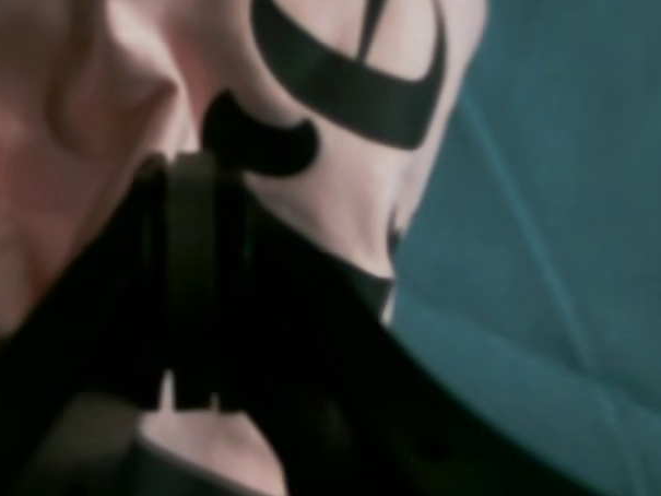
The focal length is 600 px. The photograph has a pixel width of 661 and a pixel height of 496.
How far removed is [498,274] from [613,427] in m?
0.06

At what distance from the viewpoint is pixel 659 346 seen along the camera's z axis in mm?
208

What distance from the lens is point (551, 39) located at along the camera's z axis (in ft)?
0.67

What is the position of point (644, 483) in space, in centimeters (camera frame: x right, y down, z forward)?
(9.1, 7.0, 20.5)

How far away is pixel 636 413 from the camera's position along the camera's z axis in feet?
0.67

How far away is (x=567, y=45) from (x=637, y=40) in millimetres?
25

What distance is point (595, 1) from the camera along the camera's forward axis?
21.2 centimetres

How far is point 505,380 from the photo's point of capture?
195mm

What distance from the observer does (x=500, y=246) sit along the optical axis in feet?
0.64

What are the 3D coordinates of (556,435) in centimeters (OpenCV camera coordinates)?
(6.5, 5.5, 19.8)

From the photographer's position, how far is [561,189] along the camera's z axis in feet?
0.66

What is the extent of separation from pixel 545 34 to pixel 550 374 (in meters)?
0.11

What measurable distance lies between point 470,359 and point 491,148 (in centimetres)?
6.4

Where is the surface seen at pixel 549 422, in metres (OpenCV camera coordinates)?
(0.063, 0.052, 0.198)

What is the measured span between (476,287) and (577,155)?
0.174ft

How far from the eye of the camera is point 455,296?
0.19 m

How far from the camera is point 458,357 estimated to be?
0.19 metres

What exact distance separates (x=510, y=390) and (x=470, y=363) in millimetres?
15
